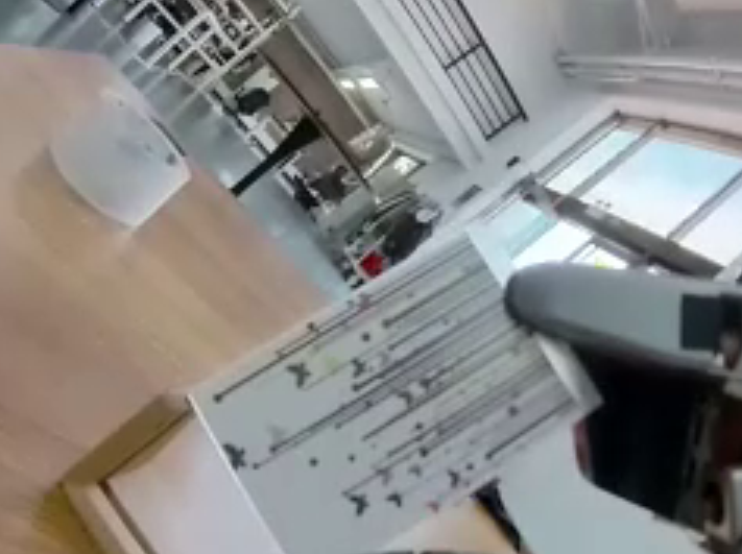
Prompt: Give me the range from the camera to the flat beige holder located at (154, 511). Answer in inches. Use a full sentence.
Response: The camera sees the flat beige holder located at (154, 511) at a depth of 6.3 in.

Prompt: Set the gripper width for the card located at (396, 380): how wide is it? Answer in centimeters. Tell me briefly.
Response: The card located at (396, 380) is roughly 12.2 cm across.

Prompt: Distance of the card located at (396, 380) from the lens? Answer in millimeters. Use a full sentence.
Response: In camera coordinates, the card located at (396, 380) has a depth of 178 mm.

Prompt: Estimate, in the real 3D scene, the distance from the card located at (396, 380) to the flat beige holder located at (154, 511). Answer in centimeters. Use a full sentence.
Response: The Euclidean distance from the card located at (396, 380) to the flat beige holder located at (154, 511) measures 10.6 cm.

